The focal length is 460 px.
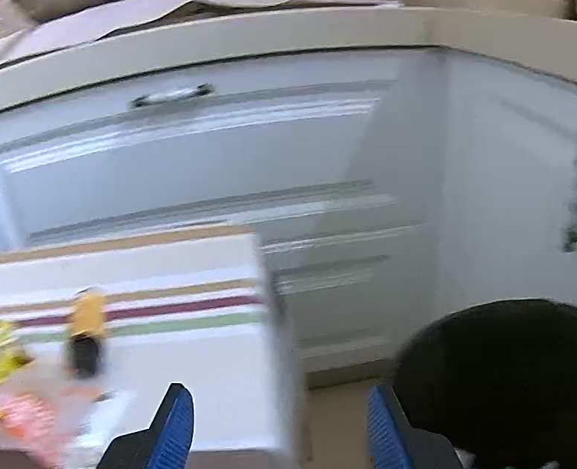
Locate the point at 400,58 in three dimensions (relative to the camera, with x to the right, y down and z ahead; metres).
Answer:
(0.170, -0.273, 0.652)

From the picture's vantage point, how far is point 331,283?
2.725 feet

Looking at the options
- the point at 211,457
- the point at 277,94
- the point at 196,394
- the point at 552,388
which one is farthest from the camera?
the point at 277,94

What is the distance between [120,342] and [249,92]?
47.5cm

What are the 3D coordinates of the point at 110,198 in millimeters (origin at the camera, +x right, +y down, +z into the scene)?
(-281, -62, 688)

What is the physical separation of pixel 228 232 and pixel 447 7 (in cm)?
71.0

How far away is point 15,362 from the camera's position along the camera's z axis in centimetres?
23.4

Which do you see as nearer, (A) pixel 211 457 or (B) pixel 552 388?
(A) pixel 211 457

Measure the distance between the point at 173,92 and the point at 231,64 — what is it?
91 mm

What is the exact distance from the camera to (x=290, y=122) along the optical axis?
0.683 meters

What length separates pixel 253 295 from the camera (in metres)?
0.303

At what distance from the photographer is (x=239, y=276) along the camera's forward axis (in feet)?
1.073

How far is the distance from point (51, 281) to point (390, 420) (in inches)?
13.19

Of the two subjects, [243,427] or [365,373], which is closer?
[243,427]

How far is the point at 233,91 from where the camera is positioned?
0.645 m

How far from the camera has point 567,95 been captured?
400mm

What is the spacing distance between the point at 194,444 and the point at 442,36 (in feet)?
2.091

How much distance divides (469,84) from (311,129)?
250 mm

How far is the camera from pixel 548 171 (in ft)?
1.508

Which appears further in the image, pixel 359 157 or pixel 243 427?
pixel 359 157

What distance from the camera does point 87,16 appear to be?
0.671m

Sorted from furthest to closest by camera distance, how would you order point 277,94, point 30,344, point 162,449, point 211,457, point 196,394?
point 277,94 > point 30,344 > point 196,394 > point 211,457 > point 162,449

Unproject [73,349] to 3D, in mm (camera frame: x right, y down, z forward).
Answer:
(-125, 65, 239)
